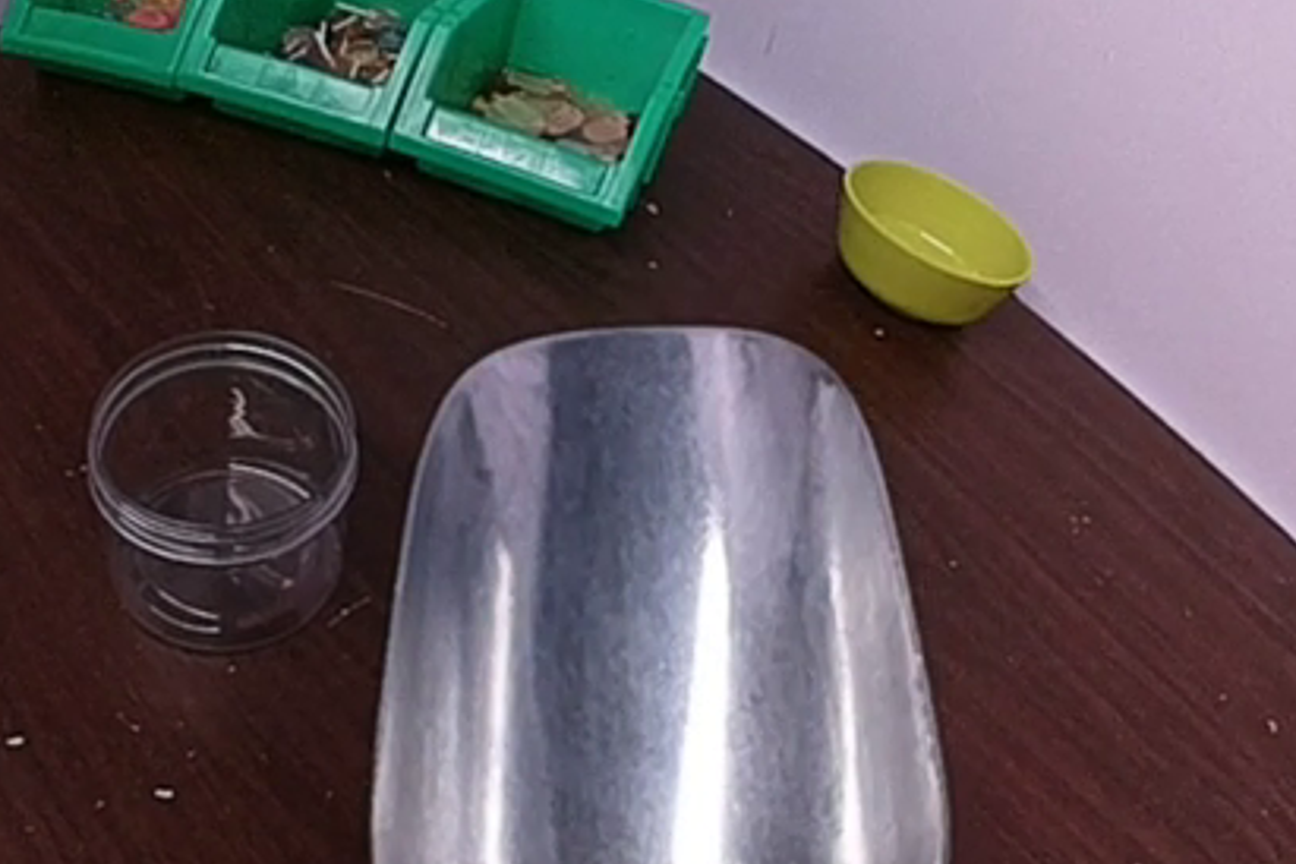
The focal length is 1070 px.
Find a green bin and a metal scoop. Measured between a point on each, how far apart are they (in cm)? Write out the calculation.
Green bin: pixel (622, 45), depth ≈ 57.7 cm
Metal scoop: pixel (666, 805), depth ≈ 12.4 cm
Difference across the image ≈ 33.9 cm
Depth difference = 57.7 − 12.4 = 45.3 cm
Straight-line distance = √(difference across the image² + depth difference²) = √(33.9² + 45.3²) = 56.6 cm
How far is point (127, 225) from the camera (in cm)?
43.1
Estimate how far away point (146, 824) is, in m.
0.278
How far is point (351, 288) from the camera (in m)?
0.443
